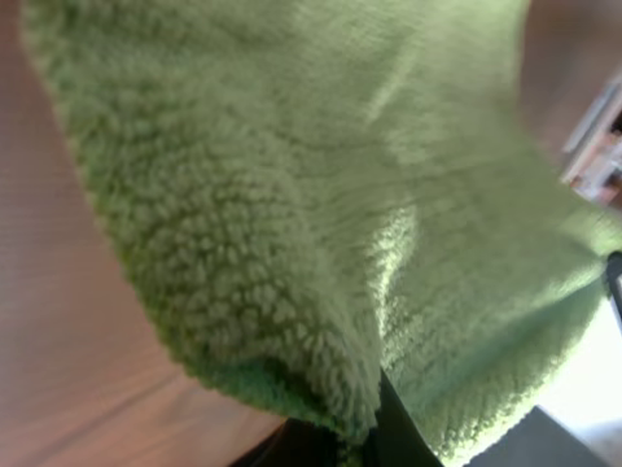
Input: The spot at pixel x=3, y=431: less than 14 centimeters from camera? (yes/no)
Output: no
Input: How far away from the viewer does the spot at pixel x=385, y=436 sit? [cm]
Output: 6.1
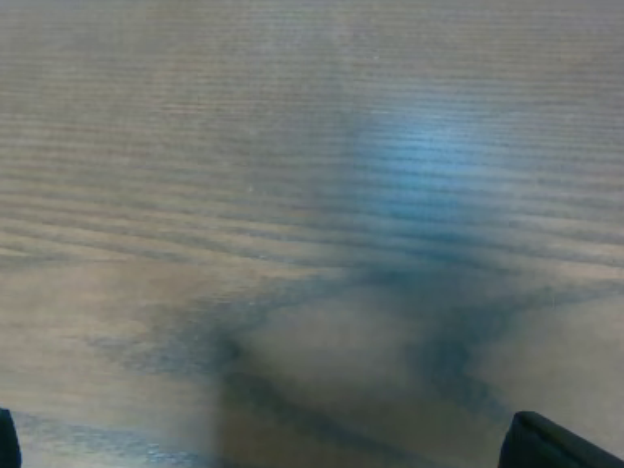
Input: The spot at pixel x=558, y=222: less than 49 centimeters from camera? (yes/no)
Output: yes
Input: How far away from the viewer does the spot at pixel x=368, y=269 sit? [cm]
Output: 21.4
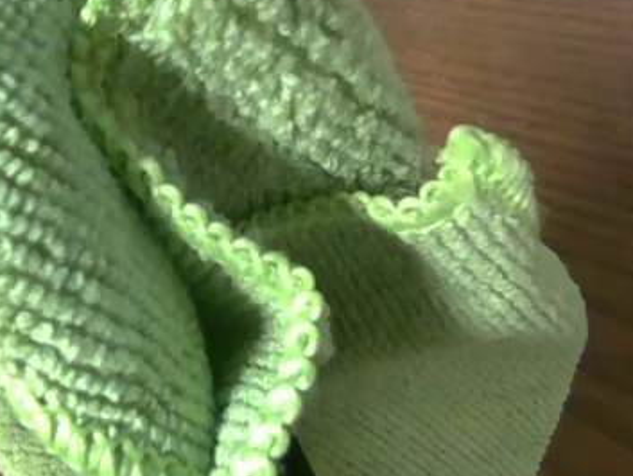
Input: The spot at pixel x=429, y=130: less than 50 centimeters from camera? (yes/no)
Output: yes
Input: How far away from the viewer does the spot at pixel x=571, y=189 sit? [cm]
Output: 20.4
